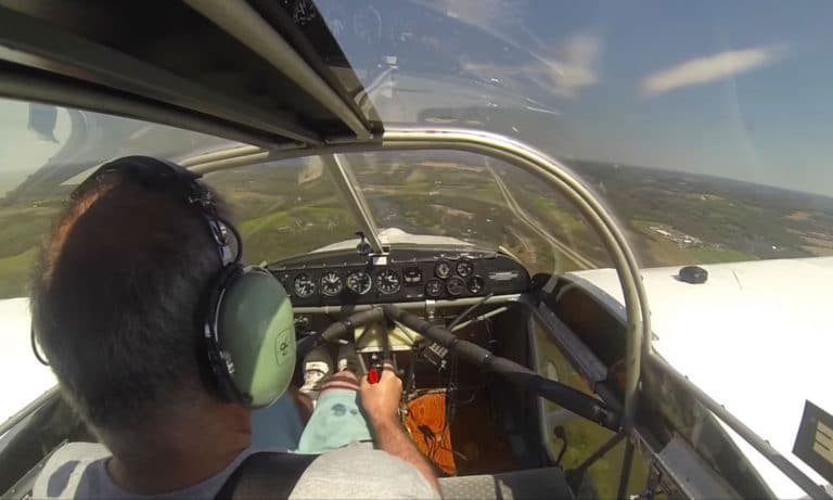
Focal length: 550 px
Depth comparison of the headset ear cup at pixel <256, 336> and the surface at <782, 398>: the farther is the surface at <782, 398>.
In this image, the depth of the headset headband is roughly 414 millimetres.
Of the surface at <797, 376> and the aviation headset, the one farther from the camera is the surface at <797, 376>.
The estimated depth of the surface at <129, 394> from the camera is 374 millimetres.
